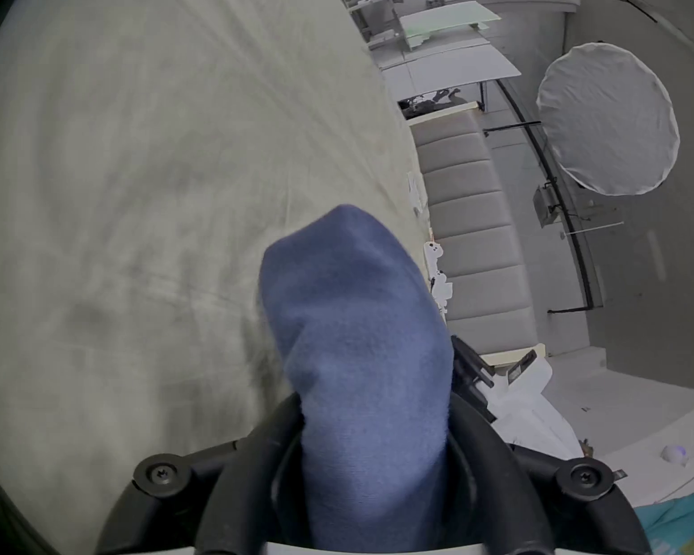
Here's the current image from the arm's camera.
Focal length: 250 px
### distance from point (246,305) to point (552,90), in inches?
Roughly 63.6 inches in a straight line.

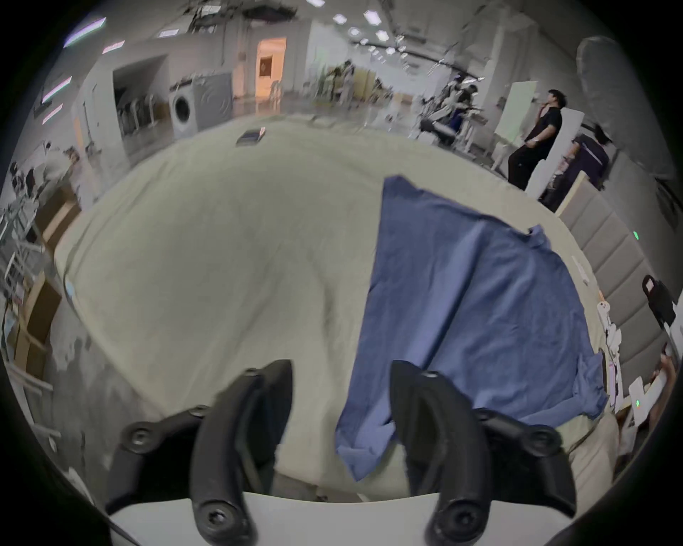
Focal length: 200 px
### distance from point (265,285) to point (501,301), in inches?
Roughly 13.2 inches in a straight line.

